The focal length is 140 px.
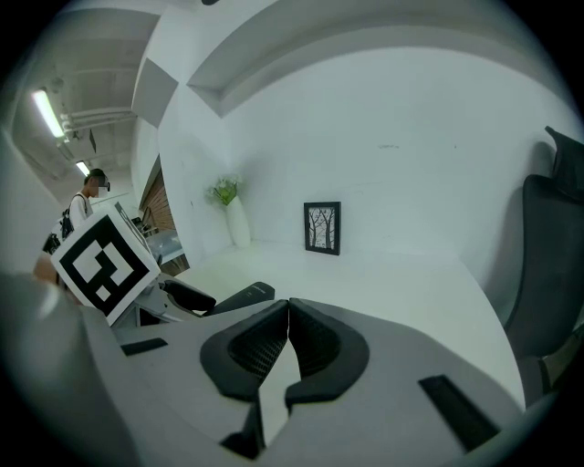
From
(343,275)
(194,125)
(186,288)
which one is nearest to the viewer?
(186,288)

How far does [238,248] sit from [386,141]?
59.9 centimetres

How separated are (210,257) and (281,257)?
300 millimetres

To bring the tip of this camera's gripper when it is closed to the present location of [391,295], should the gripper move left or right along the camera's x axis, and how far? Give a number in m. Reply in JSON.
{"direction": "right", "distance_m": 0.195}

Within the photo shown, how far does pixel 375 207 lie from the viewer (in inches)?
12.75

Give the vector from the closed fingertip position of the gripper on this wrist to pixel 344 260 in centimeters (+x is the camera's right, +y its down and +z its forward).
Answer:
(15.1, 3.0, 25.3)

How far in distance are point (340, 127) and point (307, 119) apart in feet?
0.323

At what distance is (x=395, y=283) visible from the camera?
9.40 inches

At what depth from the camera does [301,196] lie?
421 millimetres

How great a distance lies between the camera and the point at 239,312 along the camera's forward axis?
0.264 feet

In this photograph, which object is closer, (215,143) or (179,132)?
(179,132)

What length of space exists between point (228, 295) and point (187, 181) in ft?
1.368

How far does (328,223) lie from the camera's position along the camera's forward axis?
1.270 feet

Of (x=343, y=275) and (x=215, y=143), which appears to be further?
(x=215, y=143)

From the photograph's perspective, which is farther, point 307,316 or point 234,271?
point 234,271

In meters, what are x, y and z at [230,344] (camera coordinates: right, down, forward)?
(-0.028, 0.053, 0.050)

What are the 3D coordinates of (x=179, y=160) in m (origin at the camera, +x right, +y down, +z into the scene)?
(-0.397, -0.245, 0.375)

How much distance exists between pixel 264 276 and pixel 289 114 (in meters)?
0.476

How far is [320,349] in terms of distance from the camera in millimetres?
65

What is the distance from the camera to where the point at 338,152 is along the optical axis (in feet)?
1.062

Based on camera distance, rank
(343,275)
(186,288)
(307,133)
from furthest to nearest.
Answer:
1. (307,133)
2. (343,275)
3. (186,288)

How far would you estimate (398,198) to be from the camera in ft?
0.944

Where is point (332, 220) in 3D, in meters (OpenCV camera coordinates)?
(0.115, -0.029, 0.378)

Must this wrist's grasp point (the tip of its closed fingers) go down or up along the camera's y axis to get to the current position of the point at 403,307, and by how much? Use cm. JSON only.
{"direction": "down", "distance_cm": 8.2}

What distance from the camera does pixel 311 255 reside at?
41.2 cm

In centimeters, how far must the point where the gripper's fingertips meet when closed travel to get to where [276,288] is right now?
21.2

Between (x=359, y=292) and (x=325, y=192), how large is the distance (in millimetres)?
270
